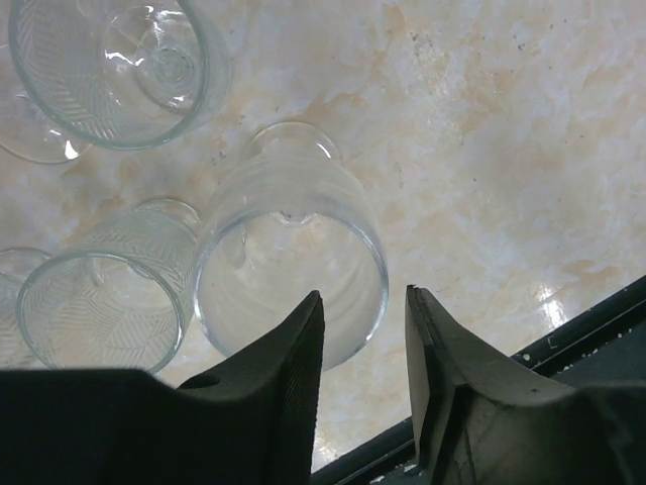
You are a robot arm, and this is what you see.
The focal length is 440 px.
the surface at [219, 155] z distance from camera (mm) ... 292
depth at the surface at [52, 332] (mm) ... 213
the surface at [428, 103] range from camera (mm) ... 287
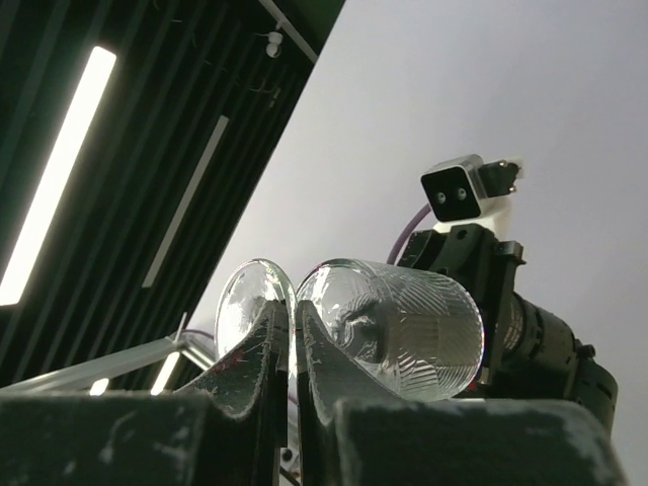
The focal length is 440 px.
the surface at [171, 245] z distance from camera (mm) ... 2646
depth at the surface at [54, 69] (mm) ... 1522
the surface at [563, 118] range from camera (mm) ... 750
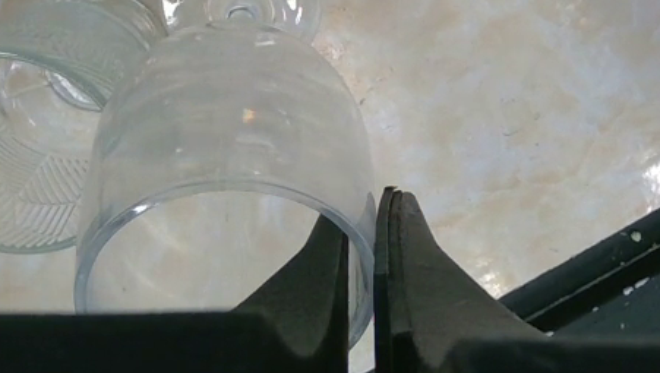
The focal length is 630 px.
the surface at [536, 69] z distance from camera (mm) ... 308
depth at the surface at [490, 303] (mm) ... 84
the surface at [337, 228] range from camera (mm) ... 117
